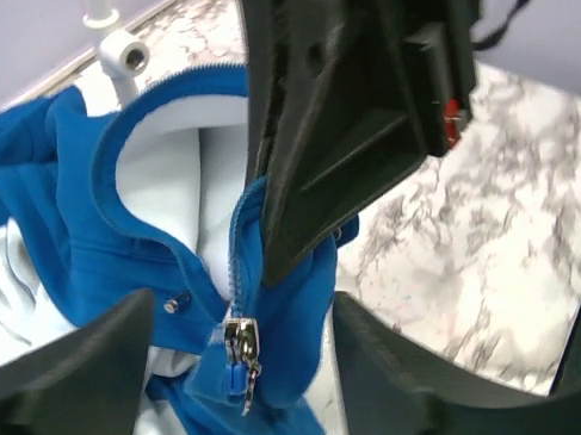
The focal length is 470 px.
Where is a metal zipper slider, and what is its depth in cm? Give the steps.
Position in the image: (241, 331)
Edges: (228, 366), (260, 365)
Size in the image = √((260 - 228)² + (366 - 365)²) = 32 px
Physical size ≈ 1.2 cm
Distance from the camera = focal length · physical size / size in the image = 470 · 1.2 / 32 = 17.6 cm
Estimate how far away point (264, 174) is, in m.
0.170
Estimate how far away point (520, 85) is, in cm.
65.4
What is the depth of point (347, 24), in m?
0.139
